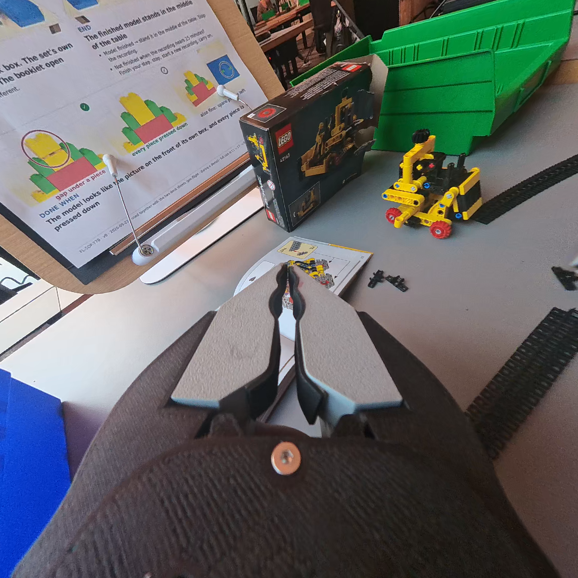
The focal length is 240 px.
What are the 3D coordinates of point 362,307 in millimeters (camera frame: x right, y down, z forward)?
(62, 16, 207)

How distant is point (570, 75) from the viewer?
32.8 cm

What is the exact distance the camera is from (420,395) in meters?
0.066

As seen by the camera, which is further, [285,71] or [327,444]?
[285,71]

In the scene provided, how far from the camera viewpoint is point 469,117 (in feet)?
0.873

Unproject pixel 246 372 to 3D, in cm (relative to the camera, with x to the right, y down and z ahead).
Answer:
(-1.3, 2.5, 7.2)

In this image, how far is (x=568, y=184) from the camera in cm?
22.6

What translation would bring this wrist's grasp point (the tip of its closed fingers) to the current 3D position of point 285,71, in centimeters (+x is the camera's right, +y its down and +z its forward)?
(-3.6, -224.2, 236.5)

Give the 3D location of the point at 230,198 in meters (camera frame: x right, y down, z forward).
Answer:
(-0.066, -0.101, 0.270)

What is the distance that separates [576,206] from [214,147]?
0.349 meters

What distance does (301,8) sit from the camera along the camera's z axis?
11.193 ft

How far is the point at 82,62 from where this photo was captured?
0.708 feet

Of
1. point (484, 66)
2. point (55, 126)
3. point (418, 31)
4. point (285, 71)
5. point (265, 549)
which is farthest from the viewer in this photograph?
point (285, 71)

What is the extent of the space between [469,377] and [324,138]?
254 millimetres

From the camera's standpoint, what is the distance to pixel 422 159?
0.708ft

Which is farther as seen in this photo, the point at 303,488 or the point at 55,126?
the point at 55,126

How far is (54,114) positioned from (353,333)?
0.996 feet

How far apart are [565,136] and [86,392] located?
574 mm

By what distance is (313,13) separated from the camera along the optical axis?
2.598m

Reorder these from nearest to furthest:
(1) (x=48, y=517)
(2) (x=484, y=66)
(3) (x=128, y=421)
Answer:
1. (3) (x=128, y=421)
2. (1) (x=48, y=517)
3. (2) (x=484, y=66)

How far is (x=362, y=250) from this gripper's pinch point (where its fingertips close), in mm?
126

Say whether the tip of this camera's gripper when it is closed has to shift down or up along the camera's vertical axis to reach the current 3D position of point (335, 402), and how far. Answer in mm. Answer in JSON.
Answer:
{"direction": "down", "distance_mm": 46}

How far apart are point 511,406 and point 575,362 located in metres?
0.048

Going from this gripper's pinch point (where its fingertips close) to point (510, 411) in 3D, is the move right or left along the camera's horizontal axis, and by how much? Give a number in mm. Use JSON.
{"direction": "right", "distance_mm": 125}

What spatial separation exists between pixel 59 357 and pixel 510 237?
1.576 feet

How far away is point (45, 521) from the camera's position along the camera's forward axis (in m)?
0.147

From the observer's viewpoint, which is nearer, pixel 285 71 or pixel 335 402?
pixel 335 402
